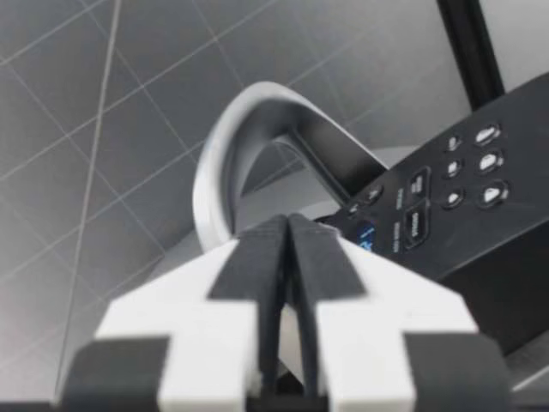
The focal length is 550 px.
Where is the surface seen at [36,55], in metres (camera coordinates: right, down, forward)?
(-0.133, -0.077, 0.284)

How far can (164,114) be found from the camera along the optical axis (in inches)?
12.64

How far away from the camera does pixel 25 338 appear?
34.0cm

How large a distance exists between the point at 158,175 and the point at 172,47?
7.7 centimetres

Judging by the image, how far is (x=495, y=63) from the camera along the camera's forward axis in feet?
1.203

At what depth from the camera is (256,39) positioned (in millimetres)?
325

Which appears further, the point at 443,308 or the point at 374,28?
the point at 374,28

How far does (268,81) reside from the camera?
0.338m

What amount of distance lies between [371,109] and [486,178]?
21.8cm

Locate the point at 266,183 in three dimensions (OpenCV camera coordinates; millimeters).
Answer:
(-17, -13, 364)

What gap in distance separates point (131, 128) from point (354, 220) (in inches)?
6.39

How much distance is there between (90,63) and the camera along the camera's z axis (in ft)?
0.969

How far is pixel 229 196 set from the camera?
6.74 inches

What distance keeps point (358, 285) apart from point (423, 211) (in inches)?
4.31

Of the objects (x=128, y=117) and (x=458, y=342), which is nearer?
(x=458, y=342)

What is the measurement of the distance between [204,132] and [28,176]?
102mm

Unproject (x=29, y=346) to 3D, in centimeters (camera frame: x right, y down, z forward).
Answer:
(-16.5, 9.0, 34.3)

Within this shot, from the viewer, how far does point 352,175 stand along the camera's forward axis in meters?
0.237

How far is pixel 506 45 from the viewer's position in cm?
37.5

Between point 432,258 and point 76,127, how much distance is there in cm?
22.6
